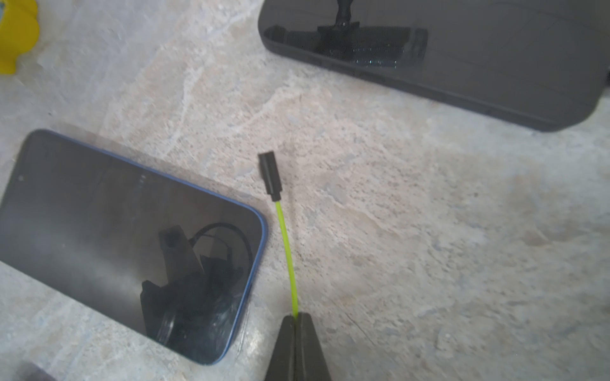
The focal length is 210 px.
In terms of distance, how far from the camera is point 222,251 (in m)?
0.102

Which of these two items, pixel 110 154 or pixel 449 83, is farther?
pixel 110 154

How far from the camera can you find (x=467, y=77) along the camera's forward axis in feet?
0.305

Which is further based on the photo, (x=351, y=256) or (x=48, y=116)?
(x=48, y=116)

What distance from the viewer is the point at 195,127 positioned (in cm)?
11.9

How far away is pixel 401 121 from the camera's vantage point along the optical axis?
0.102 m

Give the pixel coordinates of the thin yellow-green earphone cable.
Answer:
[287, 251]

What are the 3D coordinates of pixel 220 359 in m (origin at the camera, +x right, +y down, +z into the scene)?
(-0.035, 0.068, 0.099)

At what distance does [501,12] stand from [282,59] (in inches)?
3.90

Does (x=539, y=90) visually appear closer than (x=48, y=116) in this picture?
Yes

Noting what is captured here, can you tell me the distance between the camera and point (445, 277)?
0.093 meters

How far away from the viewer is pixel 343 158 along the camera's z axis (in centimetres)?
10.5

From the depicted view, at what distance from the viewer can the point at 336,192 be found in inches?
4.08

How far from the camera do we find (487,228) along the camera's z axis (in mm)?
92

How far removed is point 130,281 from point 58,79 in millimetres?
135

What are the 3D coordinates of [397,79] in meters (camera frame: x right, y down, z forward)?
(0.047, -0.052, 0.097)

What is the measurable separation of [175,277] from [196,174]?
0.050 meters

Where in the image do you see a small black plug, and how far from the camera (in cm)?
(270, 175), 9.7 cm

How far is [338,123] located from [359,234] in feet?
0.170
